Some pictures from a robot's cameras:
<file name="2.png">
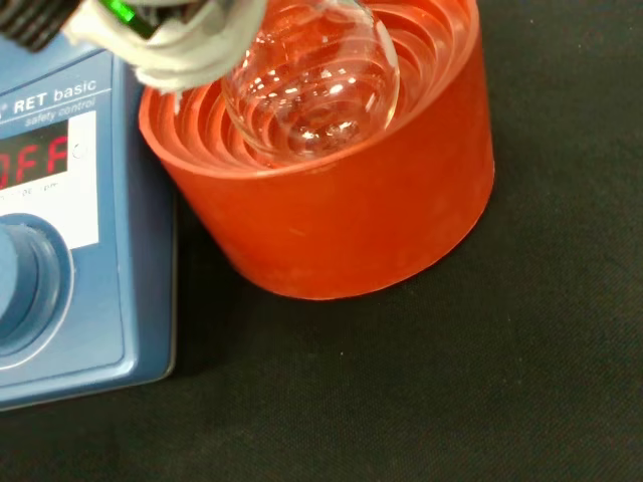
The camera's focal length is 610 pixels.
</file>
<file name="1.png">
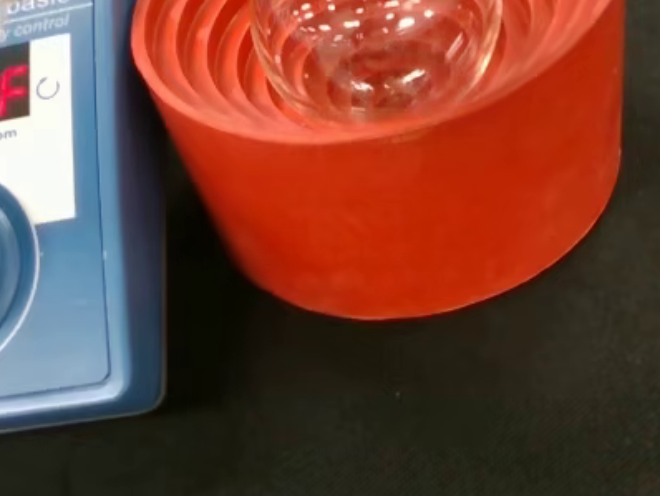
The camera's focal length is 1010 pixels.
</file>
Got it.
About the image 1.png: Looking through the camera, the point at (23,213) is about 18.6 cm away.
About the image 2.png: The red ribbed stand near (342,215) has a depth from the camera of 14.6 cm.
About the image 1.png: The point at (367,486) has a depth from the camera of 18.3 cm.
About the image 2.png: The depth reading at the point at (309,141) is 17.0 cm.
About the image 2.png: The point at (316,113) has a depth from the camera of 16.9 cm.
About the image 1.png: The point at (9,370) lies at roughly 17.8 cm from the camera.
